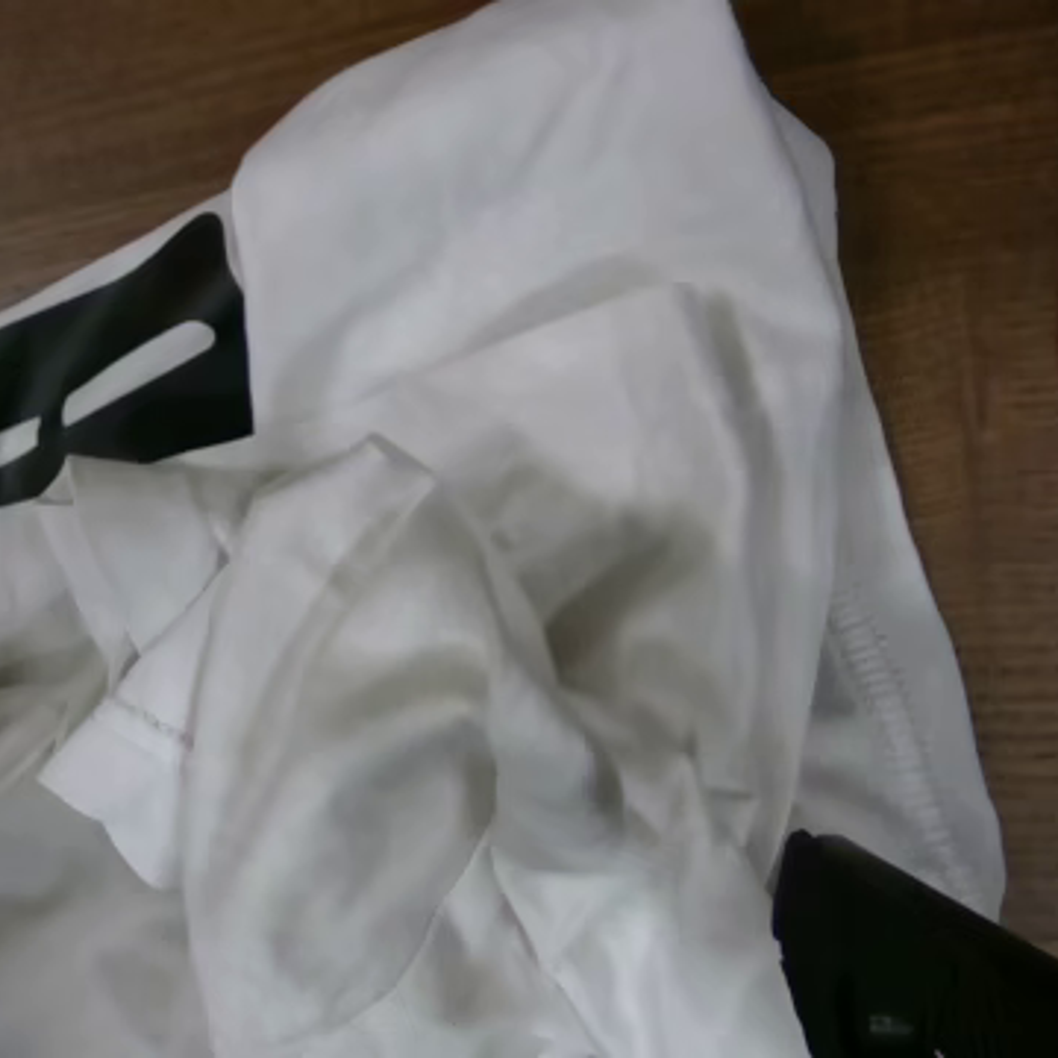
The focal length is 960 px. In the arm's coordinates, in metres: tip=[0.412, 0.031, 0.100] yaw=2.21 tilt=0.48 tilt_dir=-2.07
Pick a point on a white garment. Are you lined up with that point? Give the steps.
White garment: at (445, 659)
Spot straight below the gripper: (461, 754)
Offset right in the picture ≈ -0.003 m
Offset up in the picture ≈ 0.015 m
Picture right, in the arm's axes = (cos(yaw), sin(yaw)) = (cos(2.21), sin(2.21)) = (-0.597, 0.803)
Picture up, in the arm's axes = (-sin(yaw), cos(yaw)) = (-0.803, -0.597)
Move = offset right · picture right + offset up · picture up = -0.003 · (-0.597, 0.803) + 0.015 · (-0.803, -0.597) = (-0.010, -0.011) m
Target = tip + move = (0.412, 0.031) + (-0.010, -0.011) = (0.402, 0.020) m
Distance to move = √((-0.010)² + (-0.011)²) = 0.015 m
Lined up (within 0.02 m)? 0.015 < 0.02, so yes
